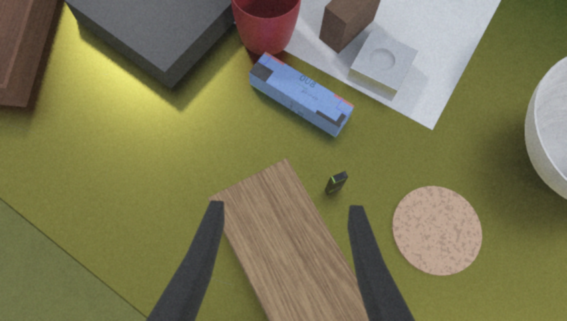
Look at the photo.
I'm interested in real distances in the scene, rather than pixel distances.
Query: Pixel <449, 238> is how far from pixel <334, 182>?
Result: 15.0 cm
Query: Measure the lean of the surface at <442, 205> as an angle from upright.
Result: 90 degrees
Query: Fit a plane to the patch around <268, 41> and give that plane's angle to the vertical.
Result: 6 degrees
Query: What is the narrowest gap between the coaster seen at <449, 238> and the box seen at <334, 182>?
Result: 6.5 cm
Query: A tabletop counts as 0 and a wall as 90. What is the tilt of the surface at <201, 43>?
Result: 90 degrees
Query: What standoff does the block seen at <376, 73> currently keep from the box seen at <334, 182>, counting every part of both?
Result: 12.8 cm
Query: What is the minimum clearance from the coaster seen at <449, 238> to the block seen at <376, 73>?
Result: 11.4 cm
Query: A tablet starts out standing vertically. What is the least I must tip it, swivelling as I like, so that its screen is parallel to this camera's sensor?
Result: 71 degrees
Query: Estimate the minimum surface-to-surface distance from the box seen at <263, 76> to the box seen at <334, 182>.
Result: 5.8 cm
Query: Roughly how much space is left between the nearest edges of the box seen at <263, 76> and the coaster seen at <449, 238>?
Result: 10.6 cm
